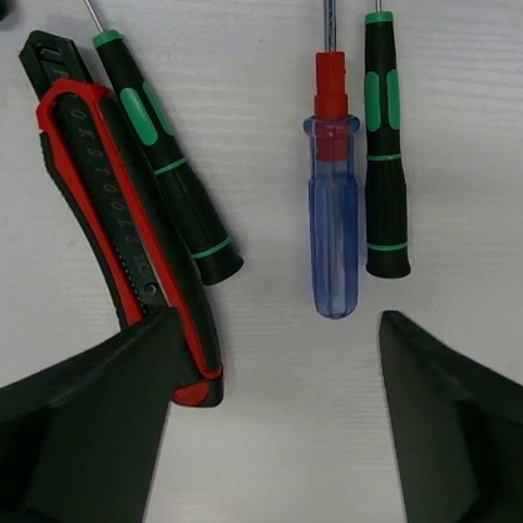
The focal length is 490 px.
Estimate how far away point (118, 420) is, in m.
0.100
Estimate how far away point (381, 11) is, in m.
0.168
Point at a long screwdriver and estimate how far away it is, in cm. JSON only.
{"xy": [330, 128], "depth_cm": 17.4}
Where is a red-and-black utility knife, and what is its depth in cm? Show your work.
Pixel: (95, 163)
Endpoints: (33, 32), (211, 405)
Size in pixels = √((211 − 33)² + (405 − 32)²) = 413 px
True size ≈ 15.9 cm
Distance from the camera = focal length × true size ÷ size in pixels = 490 × 15.9 ÷ 413 = 18.9 cm
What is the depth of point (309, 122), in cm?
17.8
